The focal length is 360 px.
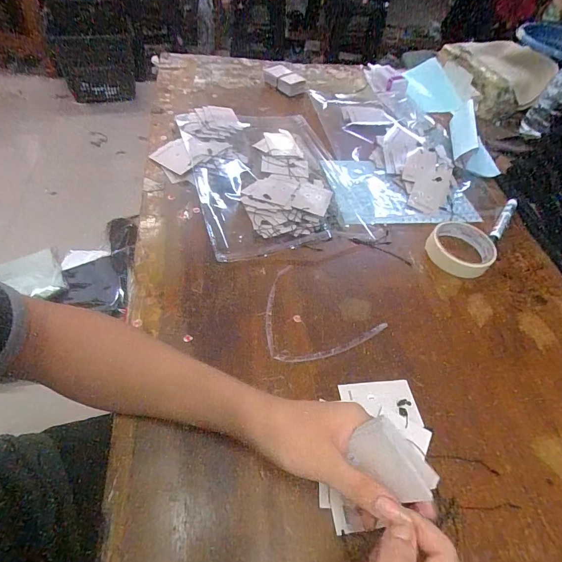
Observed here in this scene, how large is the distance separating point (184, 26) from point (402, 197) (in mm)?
2128

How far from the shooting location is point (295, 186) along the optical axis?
0.55 m

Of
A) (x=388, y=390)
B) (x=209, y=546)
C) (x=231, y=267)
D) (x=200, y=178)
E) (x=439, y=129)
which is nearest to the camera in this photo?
(x=209, y=546)

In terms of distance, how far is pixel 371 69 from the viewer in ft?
2.70

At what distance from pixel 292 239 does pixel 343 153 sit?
24.8cm

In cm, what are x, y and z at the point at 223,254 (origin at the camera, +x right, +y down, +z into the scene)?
(-7.6, -3.6, 46.5)

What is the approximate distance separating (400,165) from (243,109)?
1.064 ft

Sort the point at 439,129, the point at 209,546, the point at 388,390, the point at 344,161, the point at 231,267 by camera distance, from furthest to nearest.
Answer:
1. the point at 439,129
2. the point at 344,161
3. the point at 231,267
4. the point at 388,390
5. the point at 209,546

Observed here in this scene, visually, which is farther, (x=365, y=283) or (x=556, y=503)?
(x=365, y=283)

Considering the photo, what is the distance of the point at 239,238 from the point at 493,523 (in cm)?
39.9

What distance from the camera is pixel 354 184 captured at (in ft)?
1.93

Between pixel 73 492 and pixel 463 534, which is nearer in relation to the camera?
pixel 463 534

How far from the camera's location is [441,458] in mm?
359

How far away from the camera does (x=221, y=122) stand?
0.64 metres

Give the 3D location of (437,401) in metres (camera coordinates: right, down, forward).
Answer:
(0.167, 0.129, 0.396)

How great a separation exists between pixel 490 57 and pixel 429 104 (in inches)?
5.67

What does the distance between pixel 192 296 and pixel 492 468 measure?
358 mm

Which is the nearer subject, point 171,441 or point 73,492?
point 171,441

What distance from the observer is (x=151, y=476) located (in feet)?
1.03

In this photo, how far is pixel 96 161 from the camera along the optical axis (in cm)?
174.1

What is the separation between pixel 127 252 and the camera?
3.919 ft

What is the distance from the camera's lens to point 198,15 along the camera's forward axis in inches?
78.48

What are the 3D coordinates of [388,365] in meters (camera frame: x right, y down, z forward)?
(0.120, 0.095, 0.413)
